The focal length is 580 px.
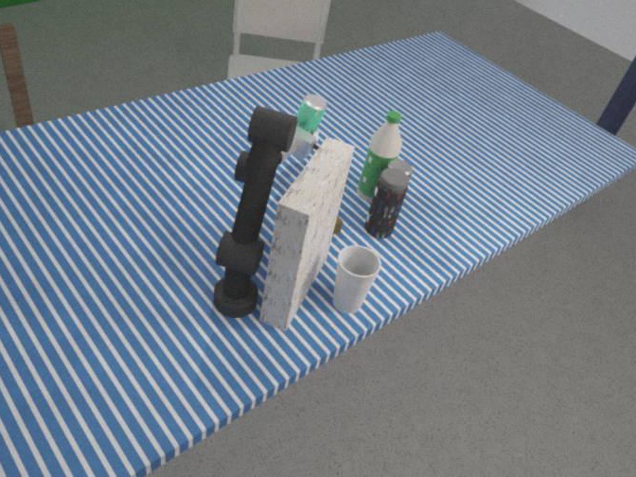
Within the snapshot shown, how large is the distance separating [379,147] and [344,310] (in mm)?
369

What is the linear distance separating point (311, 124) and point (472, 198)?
17.43 inches

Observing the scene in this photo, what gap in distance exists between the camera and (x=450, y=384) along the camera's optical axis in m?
2.140

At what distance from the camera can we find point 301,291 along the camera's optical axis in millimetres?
1010

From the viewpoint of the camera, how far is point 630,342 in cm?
244.9

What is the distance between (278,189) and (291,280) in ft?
1.345

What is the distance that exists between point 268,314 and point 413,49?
128.6 centimetres

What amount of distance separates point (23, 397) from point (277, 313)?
15.81 inches

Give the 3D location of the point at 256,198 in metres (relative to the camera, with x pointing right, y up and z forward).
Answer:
(-0.097, 0.064, 0.917)

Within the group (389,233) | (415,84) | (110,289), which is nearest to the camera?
(110,289)

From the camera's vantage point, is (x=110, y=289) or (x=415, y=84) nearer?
(x=110, y=289)

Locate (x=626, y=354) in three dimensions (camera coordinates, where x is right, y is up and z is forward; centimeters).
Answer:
(129.2, -48.6, 239.4)

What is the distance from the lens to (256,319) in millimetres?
1021

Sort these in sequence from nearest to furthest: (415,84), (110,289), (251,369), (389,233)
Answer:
(251,369) → (110,289) → (389,233) → (415,84)

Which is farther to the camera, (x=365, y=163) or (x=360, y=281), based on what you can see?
(x=365, y=163)

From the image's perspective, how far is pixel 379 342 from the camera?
2228 mm

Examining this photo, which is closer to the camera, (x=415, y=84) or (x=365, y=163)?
(x=365, y=163)

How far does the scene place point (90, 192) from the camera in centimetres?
118.3

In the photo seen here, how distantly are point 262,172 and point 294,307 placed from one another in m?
0.249

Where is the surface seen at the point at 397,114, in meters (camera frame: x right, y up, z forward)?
(0.166, 0.257, 1.193)

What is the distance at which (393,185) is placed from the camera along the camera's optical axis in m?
1.126

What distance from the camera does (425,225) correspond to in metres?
1.285

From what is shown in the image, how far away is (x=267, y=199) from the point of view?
3.055 feet
